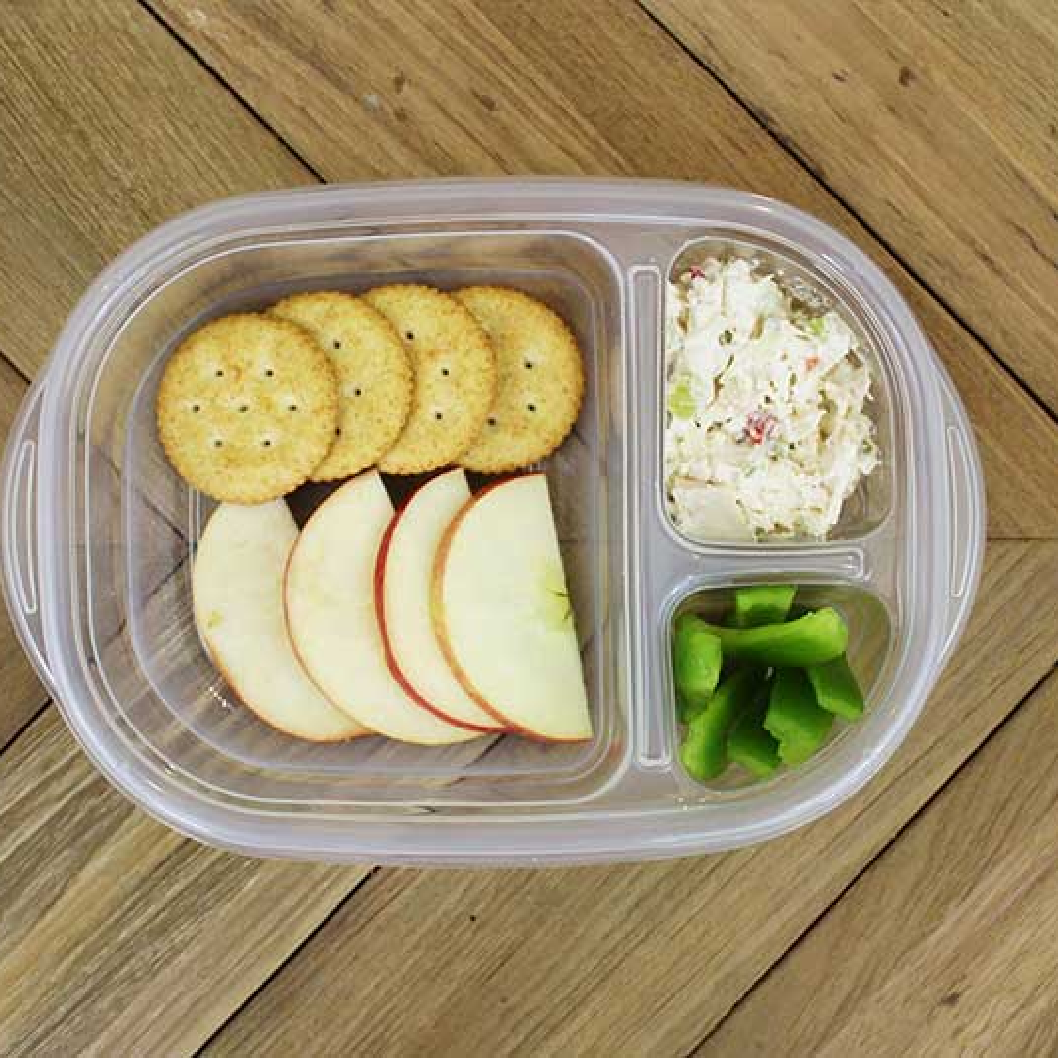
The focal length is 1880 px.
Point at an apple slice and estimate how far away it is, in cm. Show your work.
Pixel: (352, 616)
Edge pixels: (322, 503), (390, 737)
Size in the image = sqrt((390 - 322)^2 + (737 - 503)^2) = 244 px
Physical size: about 6.3 cm
Depth = focal length * physical size / size in the image = 1880 * 6.3 / 244 = 48.5 cm
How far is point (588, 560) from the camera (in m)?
0.504
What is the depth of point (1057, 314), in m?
0.504
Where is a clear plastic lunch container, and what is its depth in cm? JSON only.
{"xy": [602, 505], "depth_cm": 49.9}
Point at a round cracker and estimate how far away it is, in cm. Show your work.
Pixel: (358, 376)
Edge pixels: (336, 290), (376, 461)
Size in the image = sqrt((376 - 336)^2 + (461 - 290)^2) = 176 px
Physical size: about 4.5 cm
Depth = focal length * physical size / size in the image = 1880 * 4.5 / 176 = 48.1 cm
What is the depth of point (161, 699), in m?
0.497
